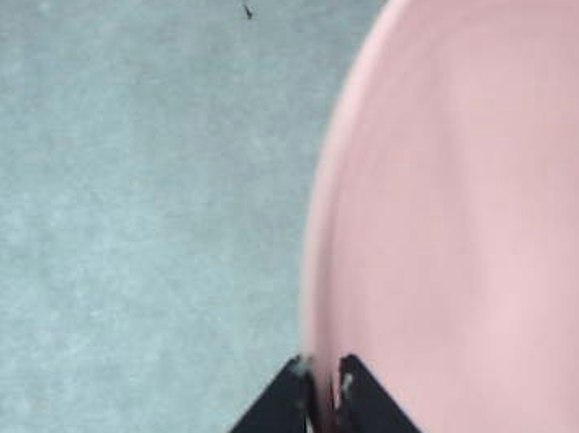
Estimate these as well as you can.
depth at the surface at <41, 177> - 398 millimetres.
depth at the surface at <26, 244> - 404 millimetres.
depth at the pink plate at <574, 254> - 184 millimetres.
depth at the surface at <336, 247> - 142 millimetres.
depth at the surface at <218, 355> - 351 millimetres.
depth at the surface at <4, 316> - 415 millimetres.
